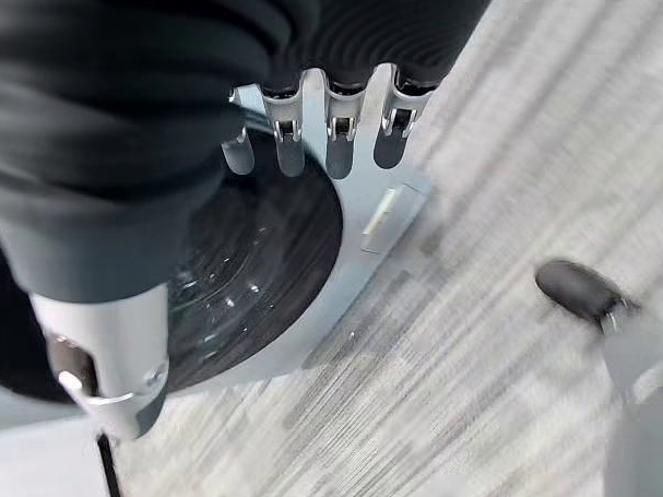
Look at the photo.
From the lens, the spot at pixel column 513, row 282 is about 24 inches away.
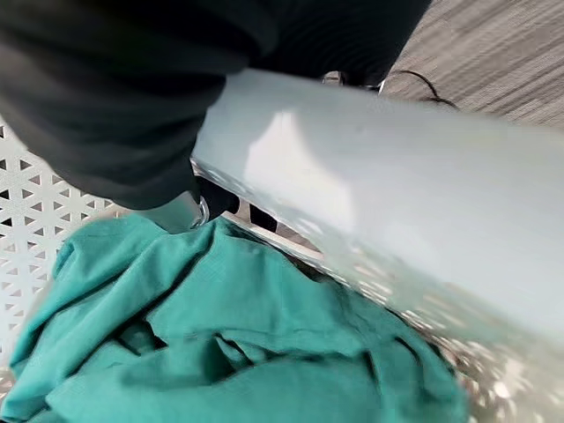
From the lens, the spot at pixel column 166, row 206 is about 4 inches away.
